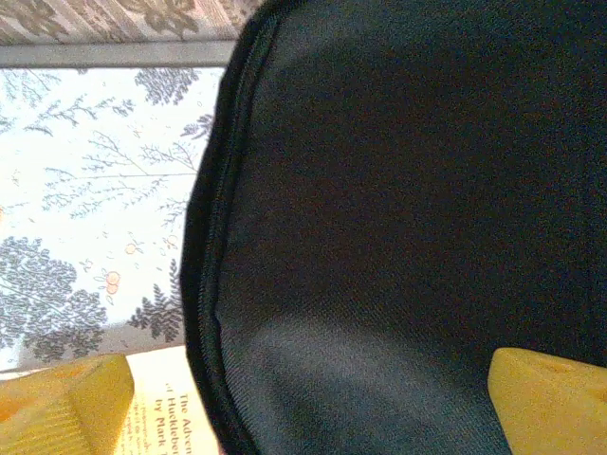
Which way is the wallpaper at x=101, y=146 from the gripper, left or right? Left
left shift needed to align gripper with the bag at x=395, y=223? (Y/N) N
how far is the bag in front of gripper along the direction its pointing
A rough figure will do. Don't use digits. Two inches
